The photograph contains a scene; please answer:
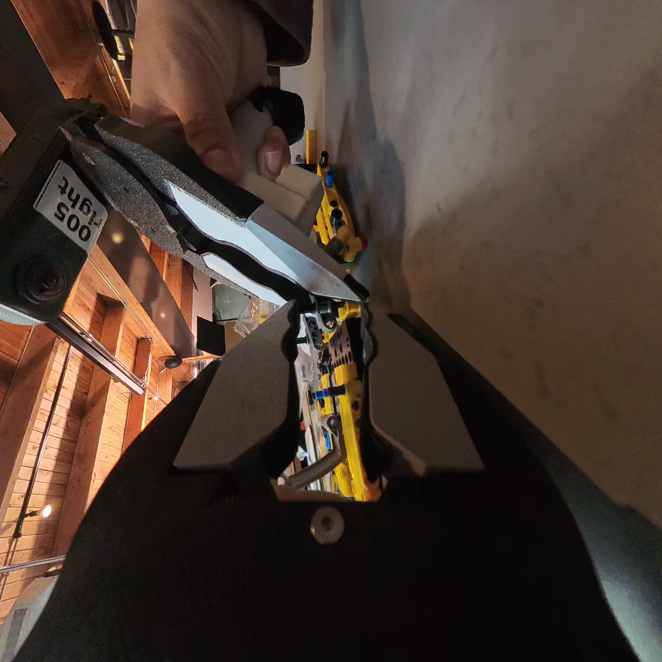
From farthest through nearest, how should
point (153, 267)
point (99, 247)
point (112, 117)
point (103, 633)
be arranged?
point (153, 267) > point (99, 247) > point (112, 117) > point (103, 633)

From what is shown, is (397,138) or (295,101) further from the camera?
(295,101)

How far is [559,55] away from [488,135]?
1.9 cm

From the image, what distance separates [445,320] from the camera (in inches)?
4.07

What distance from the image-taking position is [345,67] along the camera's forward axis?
16.6cm

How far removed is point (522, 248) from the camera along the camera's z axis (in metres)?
0.070

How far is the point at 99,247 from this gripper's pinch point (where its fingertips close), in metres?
5.225

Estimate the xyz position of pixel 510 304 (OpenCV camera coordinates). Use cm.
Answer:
(4.9, -0.7, 7.5)

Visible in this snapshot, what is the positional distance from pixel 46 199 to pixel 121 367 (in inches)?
213.83

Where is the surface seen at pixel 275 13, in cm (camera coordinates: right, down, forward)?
(-3.0, -17.0, 14.9)

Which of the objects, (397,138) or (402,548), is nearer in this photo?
(402,548)

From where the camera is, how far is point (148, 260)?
4.842 m

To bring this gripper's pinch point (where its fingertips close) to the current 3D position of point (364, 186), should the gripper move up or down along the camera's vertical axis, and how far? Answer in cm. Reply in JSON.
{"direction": "up", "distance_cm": 6.9}

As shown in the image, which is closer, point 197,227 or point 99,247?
point 197,227

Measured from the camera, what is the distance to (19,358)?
316.7cm

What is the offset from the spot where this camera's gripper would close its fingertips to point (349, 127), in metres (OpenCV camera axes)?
(0.012, -0.112, 0.020)

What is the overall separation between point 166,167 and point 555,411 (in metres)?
0.157

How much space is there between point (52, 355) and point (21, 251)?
14.737 ft

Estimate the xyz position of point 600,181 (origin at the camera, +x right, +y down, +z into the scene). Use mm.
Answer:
(51, -28, 53)

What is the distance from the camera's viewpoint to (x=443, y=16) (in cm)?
8.6

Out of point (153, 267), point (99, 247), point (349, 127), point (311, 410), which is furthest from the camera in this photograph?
point (153, 267)

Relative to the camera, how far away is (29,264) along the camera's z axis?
127 mm

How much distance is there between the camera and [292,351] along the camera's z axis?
11.3 centimetres

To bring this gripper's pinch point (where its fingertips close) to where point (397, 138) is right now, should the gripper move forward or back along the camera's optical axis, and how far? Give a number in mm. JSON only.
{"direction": "back", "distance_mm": 32}

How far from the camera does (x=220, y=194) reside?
116mm

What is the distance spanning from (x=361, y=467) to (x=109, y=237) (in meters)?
5.417

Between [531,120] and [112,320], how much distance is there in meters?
6.322
